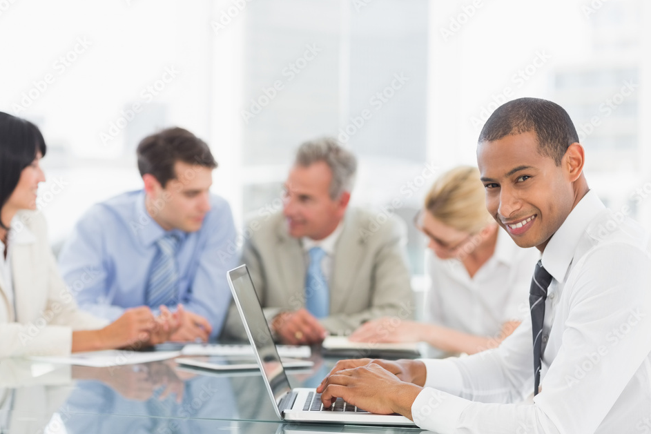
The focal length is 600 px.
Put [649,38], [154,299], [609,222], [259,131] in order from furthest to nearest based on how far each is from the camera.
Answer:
[259,131] > [649,38] > [154,299] > [609,222]

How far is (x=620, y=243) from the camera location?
1109 mm

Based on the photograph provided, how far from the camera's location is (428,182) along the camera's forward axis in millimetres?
4129

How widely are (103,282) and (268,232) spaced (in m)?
0.76

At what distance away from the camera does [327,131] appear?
4.19 m

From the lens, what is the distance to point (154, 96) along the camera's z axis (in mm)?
4119

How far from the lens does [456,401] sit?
1138mm

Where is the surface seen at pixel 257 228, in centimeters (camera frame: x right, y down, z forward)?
(-32, 5, 286)

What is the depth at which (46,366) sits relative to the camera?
5.86 feet

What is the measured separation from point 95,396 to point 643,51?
11.6 feet

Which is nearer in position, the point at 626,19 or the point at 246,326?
the point at 246,326

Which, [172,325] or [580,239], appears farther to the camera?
[172,325]

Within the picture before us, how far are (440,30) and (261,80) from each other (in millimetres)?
1296

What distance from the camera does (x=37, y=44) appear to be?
3.56 metres

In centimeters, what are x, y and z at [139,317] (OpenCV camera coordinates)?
(-64, 35, 206)

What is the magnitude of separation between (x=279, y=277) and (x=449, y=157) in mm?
1880

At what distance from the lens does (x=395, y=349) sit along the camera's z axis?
6.60ft

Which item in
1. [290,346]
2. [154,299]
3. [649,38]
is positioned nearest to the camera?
[290,346]

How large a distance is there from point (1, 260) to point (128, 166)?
213 centimetres

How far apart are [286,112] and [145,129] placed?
38.8 inches

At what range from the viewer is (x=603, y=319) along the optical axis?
1.05m

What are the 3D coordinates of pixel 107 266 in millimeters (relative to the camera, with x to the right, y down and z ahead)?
(-943, 215, 2581)

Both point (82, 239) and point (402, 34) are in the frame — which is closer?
point (82, 239)
